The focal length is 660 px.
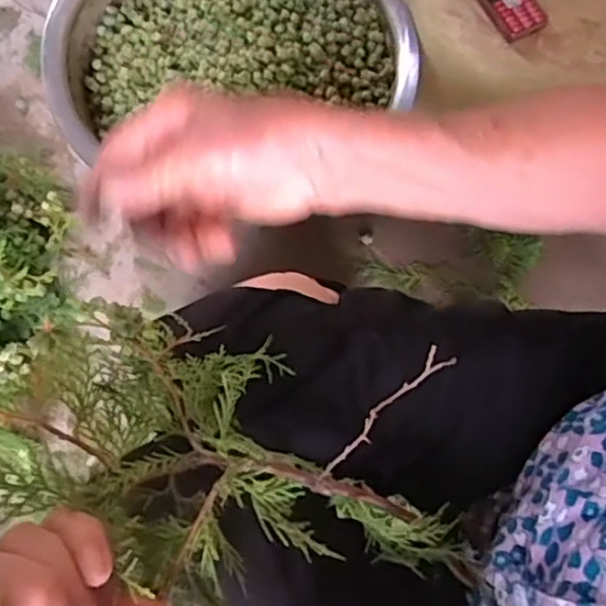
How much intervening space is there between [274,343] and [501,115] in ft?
0.594

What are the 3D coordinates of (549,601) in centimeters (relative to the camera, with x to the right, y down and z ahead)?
(11.2, 13.5, 31.1)

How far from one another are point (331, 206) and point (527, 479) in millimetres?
185

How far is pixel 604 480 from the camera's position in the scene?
1.055 ft

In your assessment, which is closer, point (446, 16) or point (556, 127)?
point (556, 127)

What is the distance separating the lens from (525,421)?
0.386 m

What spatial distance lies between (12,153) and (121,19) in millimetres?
244

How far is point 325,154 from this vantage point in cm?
31.6

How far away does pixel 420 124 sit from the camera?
0.319m

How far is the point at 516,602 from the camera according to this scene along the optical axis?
340mm

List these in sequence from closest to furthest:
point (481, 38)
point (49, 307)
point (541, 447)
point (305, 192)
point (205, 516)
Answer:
point (205, 516) → point (305, 192) → point (541, 447) → point (481, 38) → point (49, 307)

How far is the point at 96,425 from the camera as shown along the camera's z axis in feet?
1.041

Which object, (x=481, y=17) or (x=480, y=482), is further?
(x=481, y=17)

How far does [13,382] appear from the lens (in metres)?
0.770

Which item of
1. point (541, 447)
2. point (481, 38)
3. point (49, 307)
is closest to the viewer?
point (541, 447)

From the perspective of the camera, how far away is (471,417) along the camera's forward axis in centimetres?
39.0

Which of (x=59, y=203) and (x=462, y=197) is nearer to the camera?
(x=462, y=197)

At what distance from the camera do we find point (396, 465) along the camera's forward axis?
1.328 ft

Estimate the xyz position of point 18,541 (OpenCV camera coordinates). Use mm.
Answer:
(-107, 89, 256)

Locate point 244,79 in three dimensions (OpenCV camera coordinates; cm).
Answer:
(-7.0, -26.8, 76.5)

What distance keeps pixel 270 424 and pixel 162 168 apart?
6.76 inches

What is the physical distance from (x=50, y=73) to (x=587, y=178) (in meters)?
0.664

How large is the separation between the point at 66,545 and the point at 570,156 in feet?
0.941
